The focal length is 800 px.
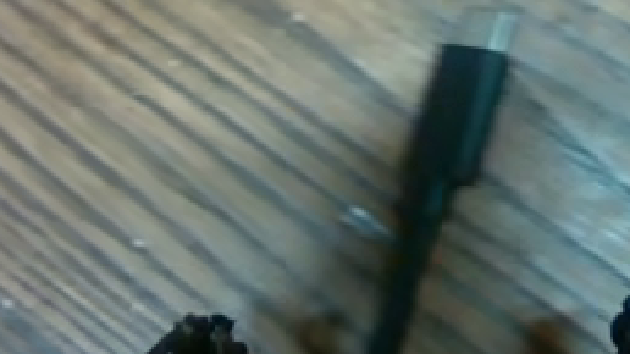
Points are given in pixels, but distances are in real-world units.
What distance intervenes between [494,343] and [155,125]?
0.062 meters

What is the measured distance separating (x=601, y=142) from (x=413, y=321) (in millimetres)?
39

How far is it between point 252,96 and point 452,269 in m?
0.041

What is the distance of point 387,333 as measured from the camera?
0.121m

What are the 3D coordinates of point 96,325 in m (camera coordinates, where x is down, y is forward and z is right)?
(0.022, 0.128, -0.032)

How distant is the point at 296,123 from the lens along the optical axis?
0.126m

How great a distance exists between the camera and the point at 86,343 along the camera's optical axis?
0.128 meters

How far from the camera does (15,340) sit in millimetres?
130

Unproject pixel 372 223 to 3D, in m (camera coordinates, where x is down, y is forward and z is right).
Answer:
(0.007, 0.123, 0.009)

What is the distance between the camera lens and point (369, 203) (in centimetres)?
12.3

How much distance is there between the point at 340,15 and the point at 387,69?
1.2 cm

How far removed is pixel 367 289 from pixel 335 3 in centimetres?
4.5

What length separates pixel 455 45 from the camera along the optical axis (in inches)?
4.85

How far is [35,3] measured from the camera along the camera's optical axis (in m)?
0.135

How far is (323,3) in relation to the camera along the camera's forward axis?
0.127 metres

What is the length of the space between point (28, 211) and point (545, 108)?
0.269 feet

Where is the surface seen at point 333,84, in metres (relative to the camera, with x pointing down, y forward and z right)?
(-0.015, 0.126, 0.003)

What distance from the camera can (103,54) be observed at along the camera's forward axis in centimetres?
13.2
